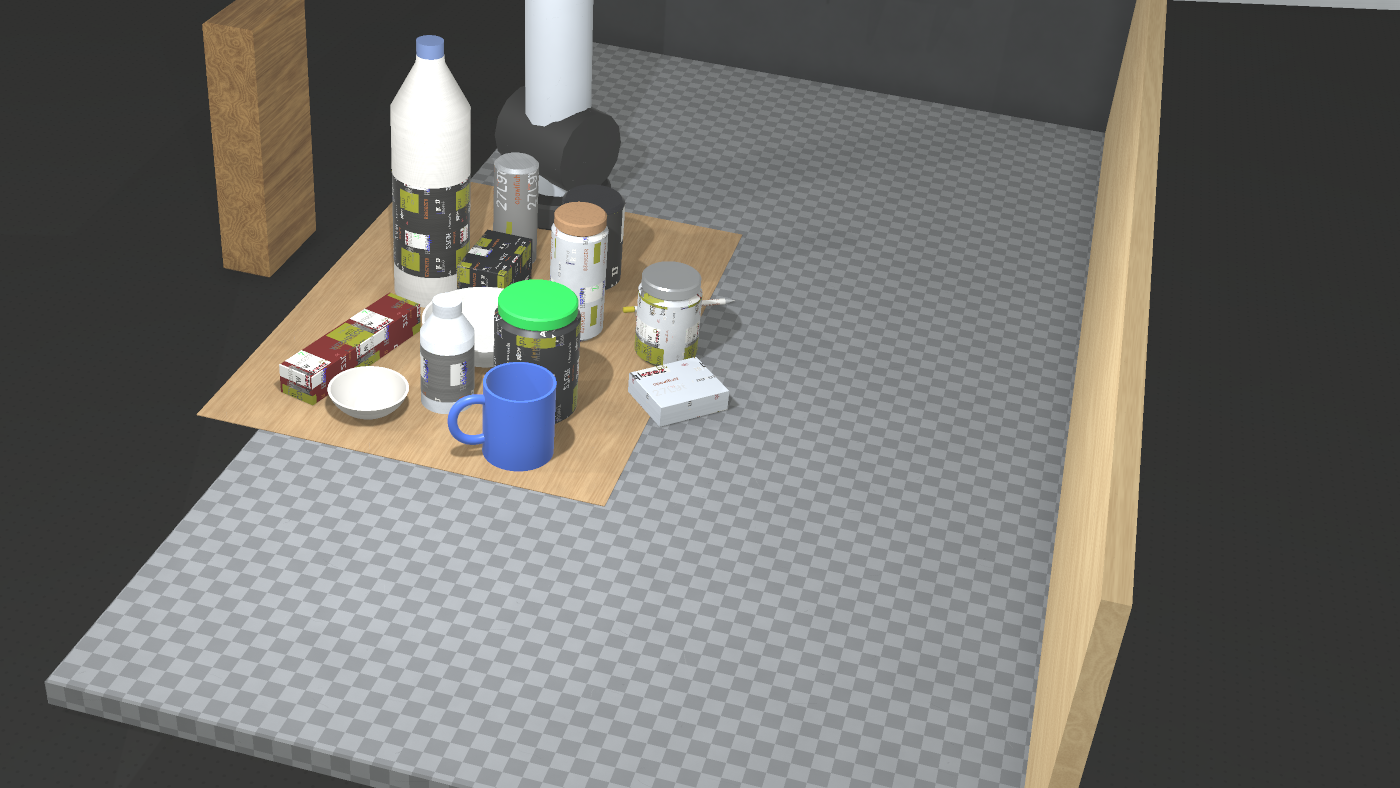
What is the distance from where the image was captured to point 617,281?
2.03m

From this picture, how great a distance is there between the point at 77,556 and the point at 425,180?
1054 millimetres

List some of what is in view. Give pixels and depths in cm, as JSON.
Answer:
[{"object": "mug", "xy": [510, 420], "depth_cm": 167.3}, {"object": "bottle", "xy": [446, 355], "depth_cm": 174.0}]

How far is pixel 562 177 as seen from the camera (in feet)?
6.83

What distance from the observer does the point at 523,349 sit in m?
1.72

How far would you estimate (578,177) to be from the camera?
210.5 cm

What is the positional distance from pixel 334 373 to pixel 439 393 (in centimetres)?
11.9

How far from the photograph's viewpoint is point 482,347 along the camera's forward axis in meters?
1.89

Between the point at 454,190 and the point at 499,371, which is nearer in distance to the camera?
the point at 499,371

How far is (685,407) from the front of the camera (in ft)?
5.89

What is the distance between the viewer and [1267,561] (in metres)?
2.78

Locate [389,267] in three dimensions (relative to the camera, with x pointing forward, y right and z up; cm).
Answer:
(202.3, -37.3, 15.2)

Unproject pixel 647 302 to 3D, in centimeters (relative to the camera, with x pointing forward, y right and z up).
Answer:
(184.8, -5.8, 10.0)

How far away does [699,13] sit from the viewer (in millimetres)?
2584

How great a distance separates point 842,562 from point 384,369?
1.761ft

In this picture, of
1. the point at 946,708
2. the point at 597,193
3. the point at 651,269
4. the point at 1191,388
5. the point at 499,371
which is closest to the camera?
the point at 946,708

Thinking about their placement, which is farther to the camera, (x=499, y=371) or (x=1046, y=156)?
(x=1046, y=156)

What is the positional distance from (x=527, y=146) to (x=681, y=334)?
38.9 cm
